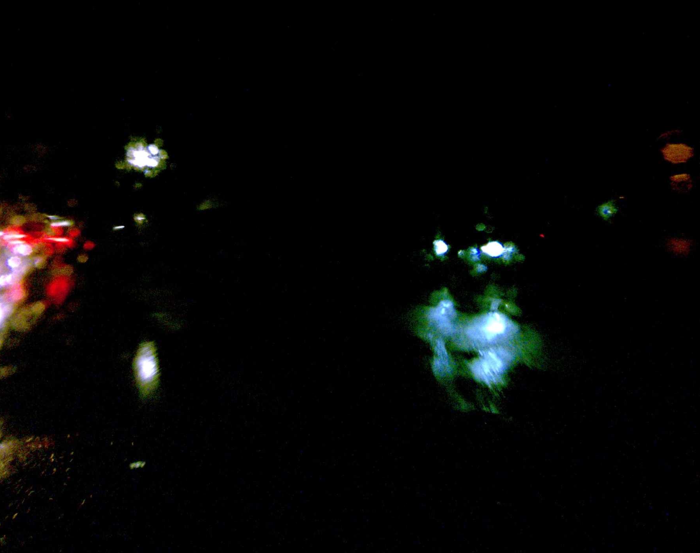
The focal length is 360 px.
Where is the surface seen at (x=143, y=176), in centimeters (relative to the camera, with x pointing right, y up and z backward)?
(-2985, 1447, -4727)

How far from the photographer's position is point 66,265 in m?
14.4

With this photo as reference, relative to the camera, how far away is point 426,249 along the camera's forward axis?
2048 centimetres

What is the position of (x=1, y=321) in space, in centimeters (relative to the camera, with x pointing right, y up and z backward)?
(-635, -83, -600)

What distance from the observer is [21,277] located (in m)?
13.4

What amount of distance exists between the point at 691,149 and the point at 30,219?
64.6m

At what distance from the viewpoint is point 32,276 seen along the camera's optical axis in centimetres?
1365

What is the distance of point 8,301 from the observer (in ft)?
24.3

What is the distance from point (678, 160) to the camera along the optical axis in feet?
125

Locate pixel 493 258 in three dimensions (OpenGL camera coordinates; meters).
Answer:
(3.89, 0.56, -10.34)

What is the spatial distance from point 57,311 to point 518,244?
37.9ft

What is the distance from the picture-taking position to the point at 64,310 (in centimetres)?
677

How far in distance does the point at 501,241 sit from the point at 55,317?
11009mm

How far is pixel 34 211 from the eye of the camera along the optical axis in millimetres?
31313

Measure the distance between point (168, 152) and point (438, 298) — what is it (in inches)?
1890

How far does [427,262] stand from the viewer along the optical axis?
15.5 meters
